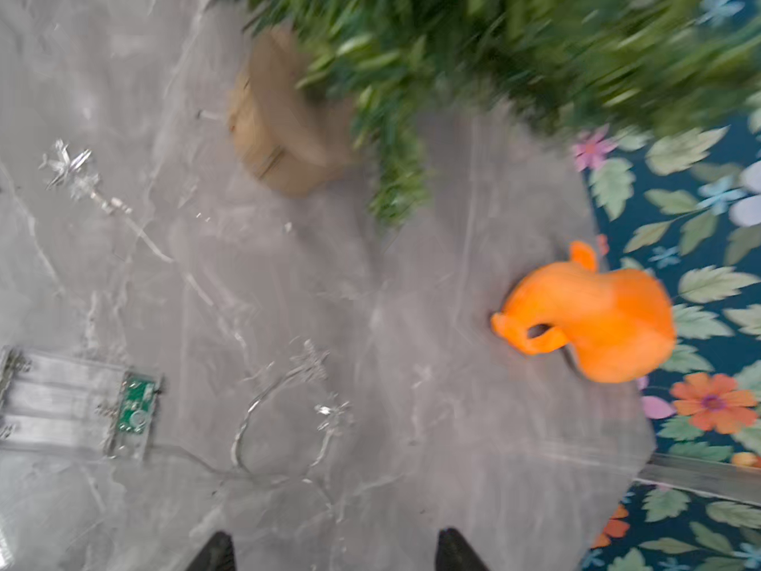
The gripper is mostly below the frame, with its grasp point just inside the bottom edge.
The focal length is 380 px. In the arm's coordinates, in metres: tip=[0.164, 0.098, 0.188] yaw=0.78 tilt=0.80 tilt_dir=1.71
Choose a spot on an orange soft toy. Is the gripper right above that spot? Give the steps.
Orange soft toy: pixel (606, 313)
Where the gripper would land: (184, 454)
Error right in the picture: about 0.386 m
Error up in the picture: about 0.113 m
Picture right, in the arm's axes = (cos(yaw), sin(yaw)) = (cos(0.78), sin(0.78)) = (0.711, 0.703)
Picture up, in the arm's axes = (-sin(yaw), cos(yaw)) = (-0.703, 0.711)
Move = error right * picture right + error up * picture up = 0.386 * (0.711, 0.703) + 0.113 * (-0.703, 0.711) = (0.195, 0.352) m
New position = tip + move = (0.164, 0.098) + (0.195, 0.352) = (0.359, 0.450) m
Length of the move = sqrt(0.195^2 + 0.352^2) = 0.402 m
Lined up (within 0.02 m)? 0.402 >= 0.02, so no
